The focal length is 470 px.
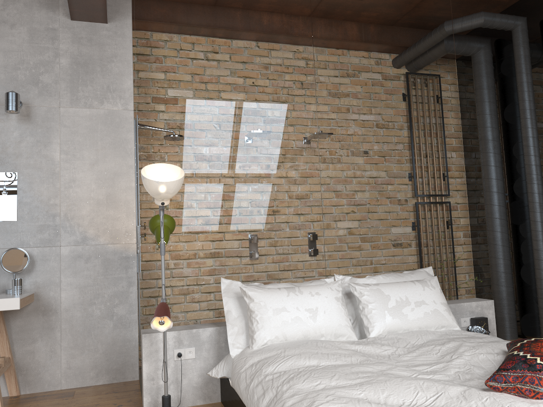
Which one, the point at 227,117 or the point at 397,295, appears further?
the point at 227,117

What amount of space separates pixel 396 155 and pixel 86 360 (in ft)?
9.94

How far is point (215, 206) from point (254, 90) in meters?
0.97

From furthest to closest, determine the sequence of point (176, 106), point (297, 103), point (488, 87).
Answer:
point (488, 87) → point (297, 103) → point (176, 106)

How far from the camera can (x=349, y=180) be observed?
3.85 m

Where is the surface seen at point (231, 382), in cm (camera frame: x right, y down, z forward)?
(-24, 105, 276)

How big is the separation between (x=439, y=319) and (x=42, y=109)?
3.42 m

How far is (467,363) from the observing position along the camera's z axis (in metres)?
2.37

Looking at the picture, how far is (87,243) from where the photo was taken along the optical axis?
3.79 m

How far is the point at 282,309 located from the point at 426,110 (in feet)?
7.56

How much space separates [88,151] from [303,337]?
231cm

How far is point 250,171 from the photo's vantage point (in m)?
3.60

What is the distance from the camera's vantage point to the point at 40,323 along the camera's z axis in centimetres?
363

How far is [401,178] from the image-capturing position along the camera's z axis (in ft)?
13.1

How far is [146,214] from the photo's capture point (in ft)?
10.9

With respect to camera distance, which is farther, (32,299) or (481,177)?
(481,177)

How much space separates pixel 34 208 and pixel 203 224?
4.57 feet

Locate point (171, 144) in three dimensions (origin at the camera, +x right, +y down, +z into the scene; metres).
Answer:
(-0.73, -0.43, 3.44)

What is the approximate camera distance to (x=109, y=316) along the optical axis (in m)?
3.78

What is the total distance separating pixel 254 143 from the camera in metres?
3.63

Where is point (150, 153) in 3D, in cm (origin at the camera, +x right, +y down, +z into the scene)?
(-87, -36, 339)

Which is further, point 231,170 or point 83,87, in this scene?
point 83,87

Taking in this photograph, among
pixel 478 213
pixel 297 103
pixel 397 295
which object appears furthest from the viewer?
pixel 478 213
